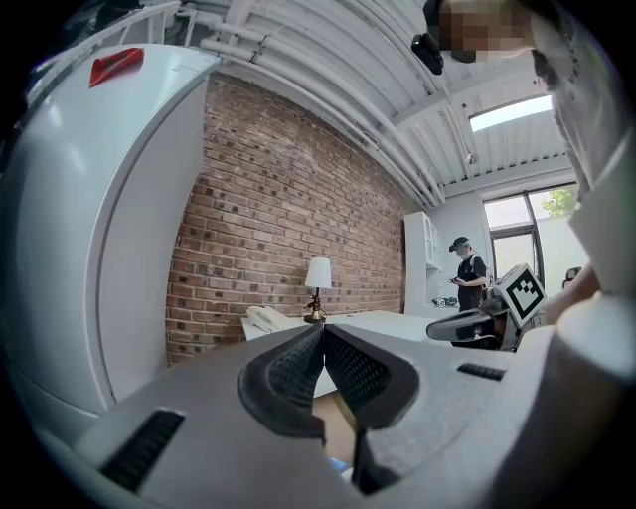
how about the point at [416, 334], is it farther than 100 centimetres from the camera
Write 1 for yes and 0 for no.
0
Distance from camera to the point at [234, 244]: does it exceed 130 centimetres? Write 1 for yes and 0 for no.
0
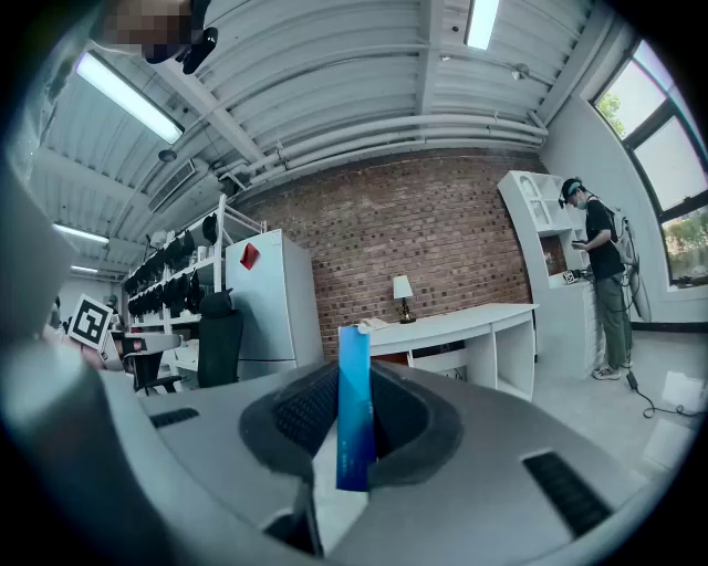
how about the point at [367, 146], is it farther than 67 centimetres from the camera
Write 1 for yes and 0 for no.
1
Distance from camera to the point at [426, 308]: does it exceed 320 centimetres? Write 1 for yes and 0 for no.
0
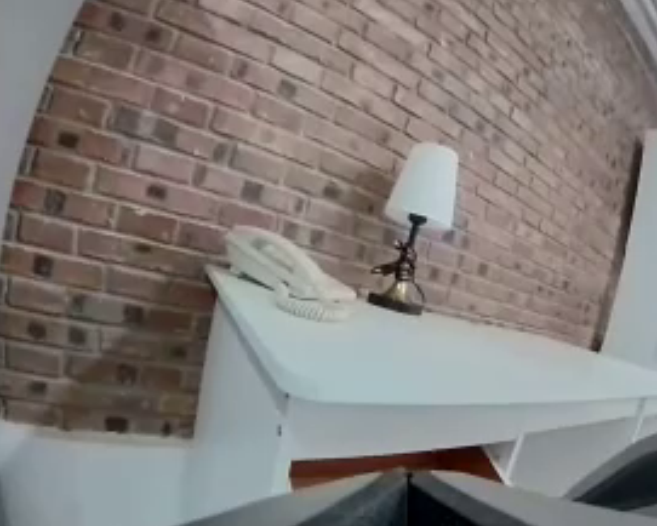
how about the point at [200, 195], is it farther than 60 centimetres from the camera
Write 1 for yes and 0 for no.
1
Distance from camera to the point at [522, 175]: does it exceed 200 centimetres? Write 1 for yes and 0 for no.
0
